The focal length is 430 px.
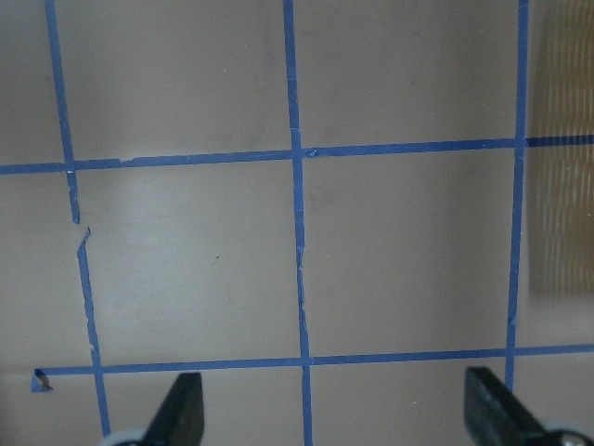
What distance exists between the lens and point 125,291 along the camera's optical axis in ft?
1.59

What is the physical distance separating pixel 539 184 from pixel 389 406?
0.31 meters

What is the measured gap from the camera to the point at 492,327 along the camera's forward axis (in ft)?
1.61

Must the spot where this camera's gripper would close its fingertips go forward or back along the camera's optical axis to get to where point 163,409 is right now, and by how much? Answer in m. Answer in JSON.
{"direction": "back", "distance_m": 0.040}

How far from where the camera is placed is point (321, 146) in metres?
0.46

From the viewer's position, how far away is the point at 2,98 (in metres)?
0.45

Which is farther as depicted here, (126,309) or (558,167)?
(126,309)

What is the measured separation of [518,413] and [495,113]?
400 millimetres

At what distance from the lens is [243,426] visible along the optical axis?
0.52 meters

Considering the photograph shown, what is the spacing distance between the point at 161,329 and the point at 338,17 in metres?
0.39

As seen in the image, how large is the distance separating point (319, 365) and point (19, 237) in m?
0.37

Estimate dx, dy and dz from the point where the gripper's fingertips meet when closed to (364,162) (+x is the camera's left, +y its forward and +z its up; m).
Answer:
(-0.055, 0.299, 0.122)

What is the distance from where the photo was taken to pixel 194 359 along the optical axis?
50.1 cm

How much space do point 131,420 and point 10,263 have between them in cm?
23.1

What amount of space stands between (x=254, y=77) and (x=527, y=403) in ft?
1.60

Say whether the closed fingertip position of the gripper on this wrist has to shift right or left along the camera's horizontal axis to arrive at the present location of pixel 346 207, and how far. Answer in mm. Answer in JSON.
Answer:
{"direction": "right", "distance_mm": 37}

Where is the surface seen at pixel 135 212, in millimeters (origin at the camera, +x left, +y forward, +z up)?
(182, 469, 8)

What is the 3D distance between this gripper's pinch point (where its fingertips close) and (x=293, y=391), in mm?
377

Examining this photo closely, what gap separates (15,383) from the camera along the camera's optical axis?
50.7 centimetres

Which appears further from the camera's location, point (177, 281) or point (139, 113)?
point (177, 281)

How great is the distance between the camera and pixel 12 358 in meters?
0.50

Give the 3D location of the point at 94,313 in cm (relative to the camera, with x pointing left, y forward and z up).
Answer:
(23.8, 49.0, -10.7)

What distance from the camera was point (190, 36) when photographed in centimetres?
43.6

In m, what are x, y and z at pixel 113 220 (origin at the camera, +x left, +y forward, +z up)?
(0.207, 0.470, -0.001)

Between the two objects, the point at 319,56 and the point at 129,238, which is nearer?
the point at 319,56
